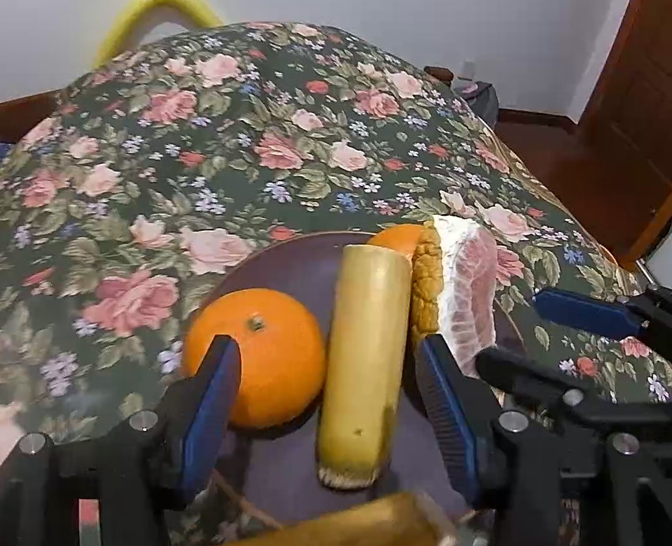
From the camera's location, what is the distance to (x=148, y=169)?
0.306m

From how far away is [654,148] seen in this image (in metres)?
1.423

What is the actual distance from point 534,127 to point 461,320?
2.190 metres

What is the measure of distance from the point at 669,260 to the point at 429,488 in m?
1.386

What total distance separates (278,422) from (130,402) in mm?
79

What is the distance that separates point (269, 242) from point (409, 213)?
0.121m

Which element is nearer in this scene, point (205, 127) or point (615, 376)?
point (615, 376)

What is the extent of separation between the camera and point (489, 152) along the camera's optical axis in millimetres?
465

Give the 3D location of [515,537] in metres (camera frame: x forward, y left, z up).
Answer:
(0.048, -0.028, -0.042)

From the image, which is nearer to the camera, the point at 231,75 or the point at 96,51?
the point at 231,75

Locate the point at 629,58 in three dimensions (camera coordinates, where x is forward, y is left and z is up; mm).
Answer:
(1399, -1508, 1051)

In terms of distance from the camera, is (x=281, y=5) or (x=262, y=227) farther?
(x=281, y=5)

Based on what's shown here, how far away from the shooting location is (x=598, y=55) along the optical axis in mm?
1581

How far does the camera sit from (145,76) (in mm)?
414

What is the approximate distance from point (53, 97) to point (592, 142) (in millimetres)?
2357

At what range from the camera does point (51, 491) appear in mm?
51

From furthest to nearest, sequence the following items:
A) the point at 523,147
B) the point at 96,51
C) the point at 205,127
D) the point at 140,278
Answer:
the point at 523,147 → the point at 96,51 → the point at 205,127 → the point at 140,278

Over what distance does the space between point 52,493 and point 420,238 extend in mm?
192

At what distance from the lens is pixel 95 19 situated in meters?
0.912

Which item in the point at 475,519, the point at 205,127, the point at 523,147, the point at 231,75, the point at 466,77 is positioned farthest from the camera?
the point at 523,147

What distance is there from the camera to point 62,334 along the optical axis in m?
0.195

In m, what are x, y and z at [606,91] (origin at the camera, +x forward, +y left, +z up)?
(1.613, -1.459, 0.932)

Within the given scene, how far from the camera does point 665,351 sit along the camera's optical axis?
0.138m
